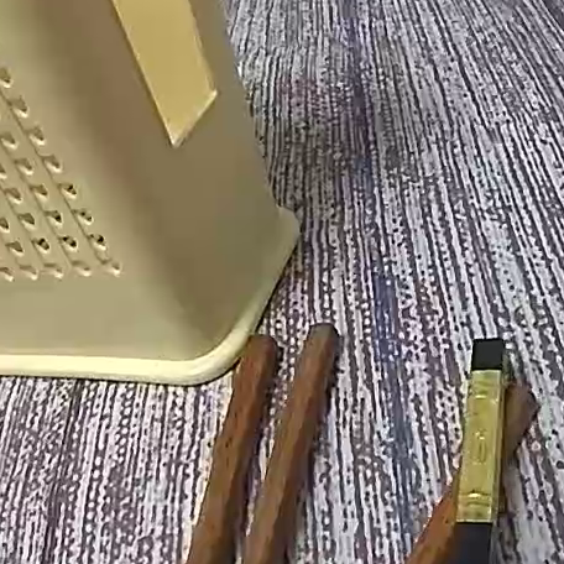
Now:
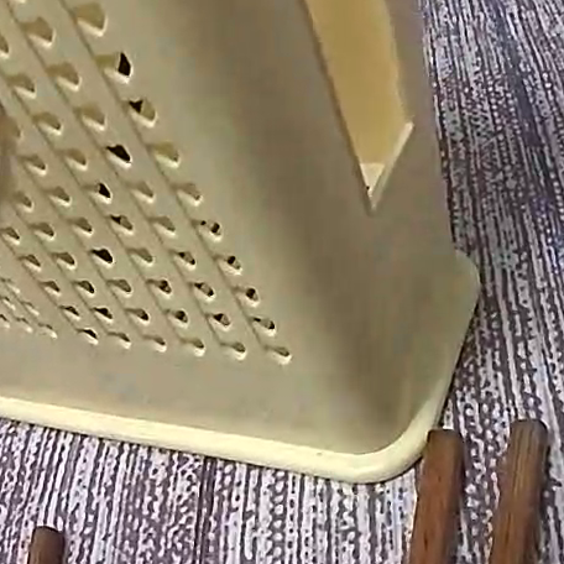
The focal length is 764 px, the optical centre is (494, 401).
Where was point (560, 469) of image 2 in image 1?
[345, 361]
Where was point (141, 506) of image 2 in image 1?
[25, 421]
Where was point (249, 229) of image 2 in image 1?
[80, 161]
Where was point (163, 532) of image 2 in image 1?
[40, 438]
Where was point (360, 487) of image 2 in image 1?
[189, 388]
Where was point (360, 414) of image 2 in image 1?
[182, 322]
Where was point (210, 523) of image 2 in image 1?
[75, 427]
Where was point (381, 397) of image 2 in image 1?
[197, 307]
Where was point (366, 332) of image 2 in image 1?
[178, 247]
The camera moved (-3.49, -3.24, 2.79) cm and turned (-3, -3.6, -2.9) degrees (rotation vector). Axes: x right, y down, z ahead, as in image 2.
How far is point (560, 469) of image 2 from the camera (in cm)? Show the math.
In image 1: (345, 361)
Lens distortion: small
Corrected for the turn = (345, 361) rotated by (3, 3.6, 2.9) degrees = (397, 315)
Disparity in x = 397 - 560 = -163 px
Pixels from centre = 397 - 494 = -97 px
Depth = (focal length * move right - pixels from centre * move ahead) / disparity = (764 * (-3.49) - (-97) * 2.79) / (-163) = (-2666.36 - (-270.63)) / (-163) = -2395.73 / (-163) = 14.7 cm
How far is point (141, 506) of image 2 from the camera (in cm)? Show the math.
In image 1: (25, 421)
Lens distortion: too large to triangulate
Depth by eye: about 15.1 cm
